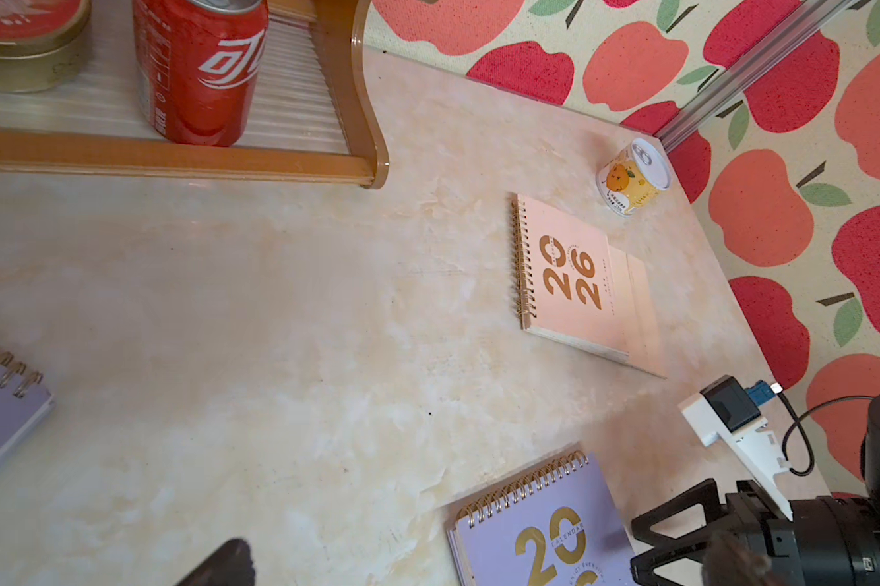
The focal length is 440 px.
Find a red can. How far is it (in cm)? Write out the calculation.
Position in the image: (199, 12)
Edge pixels: (135, 32), (264, 32)
Span in the image = 264 - 135 = 129 px
Physical span ≈ 6.6 cm
Depth = focal length · physical span / span in the image = 440 · 6.6 / 129 = 22.5 cm
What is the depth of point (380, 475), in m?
0.29
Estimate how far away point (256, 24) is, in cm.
24.3
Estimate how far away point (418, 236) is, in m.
0.40
